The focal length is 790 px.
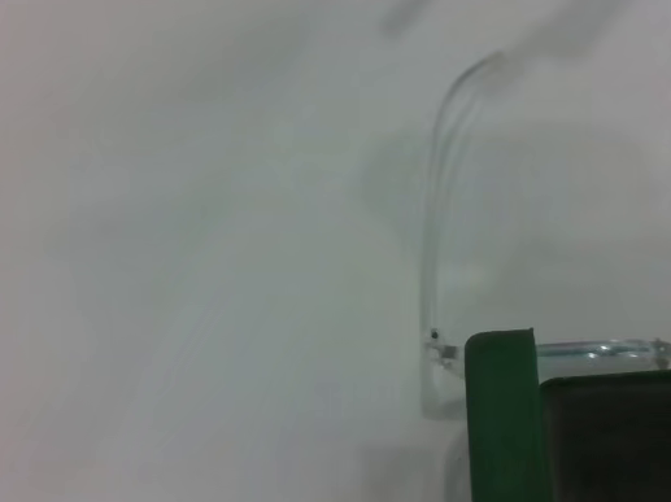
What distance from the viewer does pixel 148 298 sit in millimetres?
360

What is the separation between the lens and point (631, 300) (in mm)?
275

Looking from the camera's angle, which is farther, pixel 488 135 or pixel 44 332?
pixel 44 332

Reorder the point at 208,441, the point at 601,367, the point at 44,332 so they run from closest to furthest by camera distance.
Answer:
the point at 601,367 → the point at 208,441 → the point at 44,332

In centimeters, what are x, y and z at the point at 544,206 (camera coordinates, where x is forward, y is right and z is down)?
(30.1, 7.8, -1.6)

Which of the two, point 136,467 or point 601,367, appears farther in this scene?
point 136,467

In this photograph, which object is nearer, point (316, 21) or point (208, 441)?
point (208, 441)

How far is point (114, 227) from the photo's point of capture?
386 mm

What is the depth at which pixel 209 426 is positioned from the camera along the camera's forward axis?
0.321m

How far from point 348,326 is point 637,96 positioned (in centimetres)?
13.9

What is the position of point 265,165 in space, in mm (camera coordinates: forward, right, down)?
(364, -32, -39)

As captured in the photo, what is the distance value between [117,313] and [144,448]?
0.222 ft

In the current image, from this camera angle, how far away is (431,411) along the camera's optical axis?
287mm

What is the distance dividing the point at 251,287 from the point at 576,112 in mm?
149

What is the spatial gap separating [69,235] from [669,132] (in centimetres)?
27.6

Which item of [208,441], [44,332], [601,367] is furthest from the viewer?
[44,332]

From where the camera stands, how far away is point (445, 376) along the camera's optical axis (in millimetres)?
290

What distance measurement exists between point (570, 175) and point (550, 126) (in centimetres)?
2.4

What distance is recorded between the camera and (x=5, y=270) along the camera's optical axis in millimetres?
405

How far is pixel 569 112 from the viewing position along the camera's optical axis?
0.313 m

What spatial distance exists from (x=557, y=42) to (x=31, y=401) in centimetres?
28.0

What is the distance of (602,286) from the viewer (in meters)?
0.281

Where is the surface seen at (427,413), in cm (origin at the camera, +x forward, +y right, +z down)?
(28.7, 3.3, 5.9)
